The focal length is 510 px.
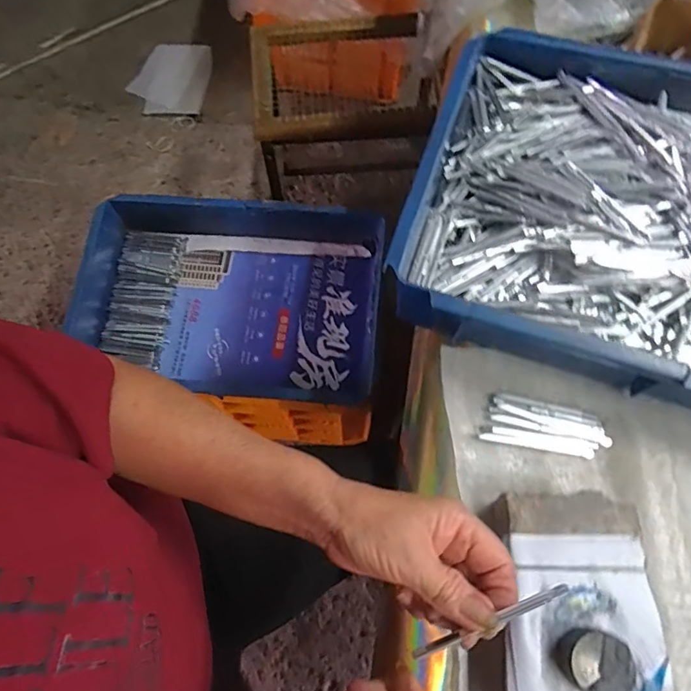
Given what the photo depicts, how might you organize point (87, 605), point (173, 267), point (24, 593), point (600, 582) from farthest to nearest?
point (173, 267) > point (600, 582) > point (87, 605) > point (24, 593)

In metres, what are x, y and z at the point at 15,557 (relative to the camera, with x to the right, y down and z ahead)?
(-0.142, 0.091, 0.206)

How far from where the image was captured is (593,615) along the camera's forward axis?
0.329 m

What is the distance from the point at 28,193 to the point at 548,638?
120.3 centimetres

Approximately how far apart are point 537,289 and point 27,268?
99.9 cm

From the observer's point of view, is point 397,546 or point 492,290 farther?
point 492,290

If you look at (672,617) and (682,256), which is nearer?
(672,617)

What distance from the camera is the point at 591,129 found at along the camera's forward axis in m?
0.460

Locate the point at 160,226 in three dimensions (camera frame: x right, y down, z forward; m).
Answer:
(-0.274, -0.175, 0.749)

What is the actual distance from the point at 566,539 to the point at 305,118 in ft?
2.292

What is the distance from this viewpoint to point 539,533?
351mm

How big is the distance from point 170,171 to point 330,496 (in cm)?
101.9

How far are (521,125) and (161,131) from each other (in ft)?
3.097

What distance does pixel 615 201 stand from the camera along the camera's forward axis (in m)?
0.443

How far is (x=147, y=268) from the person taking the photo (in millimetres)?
745

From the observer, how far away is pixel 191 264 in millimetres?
755

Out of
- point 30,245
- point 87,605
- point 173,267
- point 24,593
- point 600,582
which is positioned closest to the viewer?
point 24,593

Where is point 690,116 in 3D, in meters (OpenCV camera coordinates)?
(0.293, -0.193, 0.461)

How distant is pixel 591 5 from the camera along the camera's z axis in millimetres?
566

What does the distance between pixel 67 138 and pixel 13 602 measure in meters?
1.190

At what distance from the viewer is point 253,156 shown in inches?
43.63

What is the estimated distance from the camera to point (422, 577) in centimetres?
26.4

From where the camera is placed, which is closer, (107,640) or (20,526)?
(20,526)
